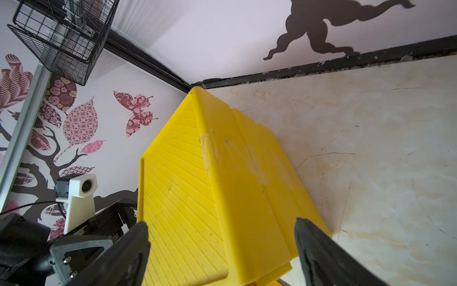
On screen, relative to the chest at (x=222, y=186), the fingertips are lower.
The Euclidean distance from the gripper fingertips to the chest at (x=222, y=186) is 43mm.
